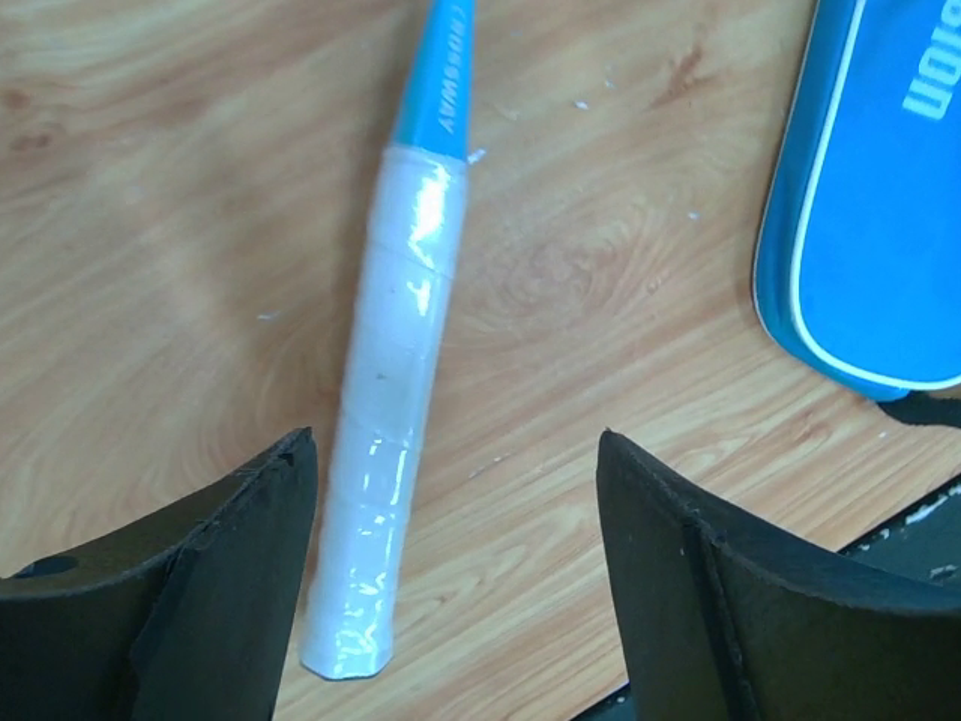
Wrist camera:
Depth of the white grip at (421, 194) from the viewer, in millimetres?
I'd say 172 millimetres.

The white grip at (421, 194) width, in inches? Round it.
1 inch

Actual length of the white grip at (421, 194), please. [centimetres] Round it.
About 16 centimetres.

